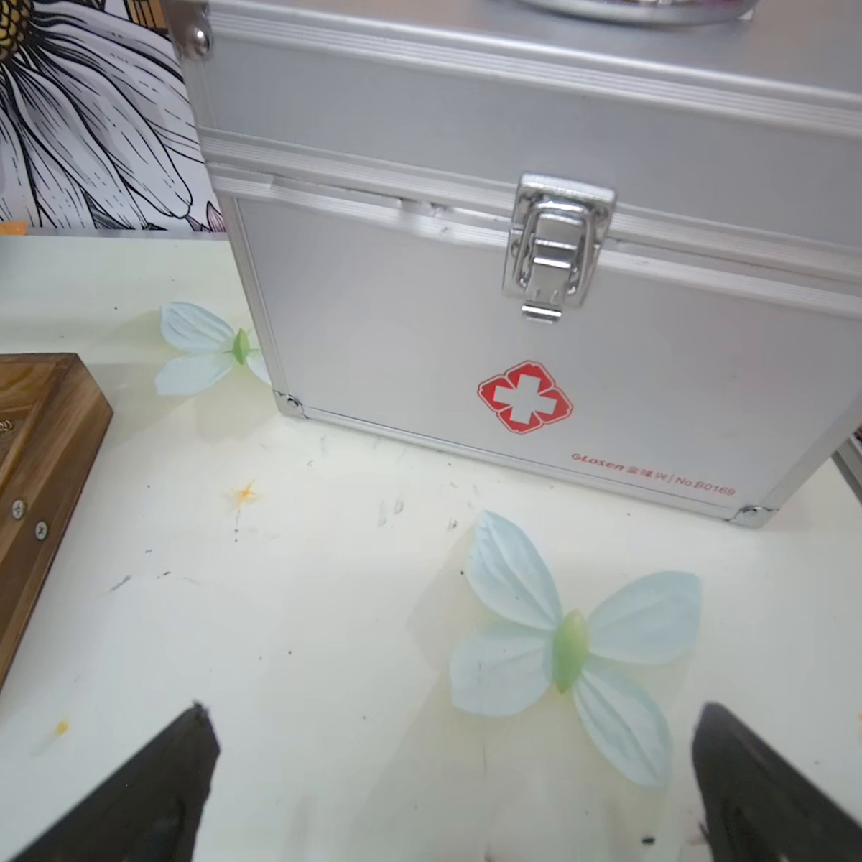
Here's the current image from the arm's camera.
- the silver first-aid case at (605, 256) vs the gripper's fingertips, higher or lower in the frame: Higher.
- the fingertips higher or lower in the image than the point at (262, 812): Higher.
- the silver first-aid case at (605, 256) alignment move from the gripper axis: Right: 5 cm and up: 7 cm.
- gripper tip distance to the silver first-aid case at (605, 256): 14 cm.
